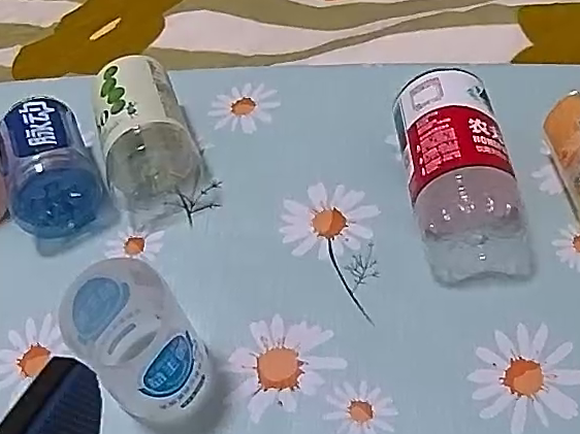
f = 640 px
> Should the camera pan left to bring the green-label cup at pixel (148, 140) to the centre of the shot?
Yes
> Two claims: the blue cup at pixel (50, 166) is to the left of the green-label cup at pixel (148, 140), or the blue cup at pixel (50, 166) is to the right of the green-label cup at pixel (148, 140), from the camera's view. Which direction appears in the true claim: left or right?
Left
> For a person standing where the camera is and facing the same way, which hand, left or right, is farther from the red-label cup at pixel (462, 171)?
Left
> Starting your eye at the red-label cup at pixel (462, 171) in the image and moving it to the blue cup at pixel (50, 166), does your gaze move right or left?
Left
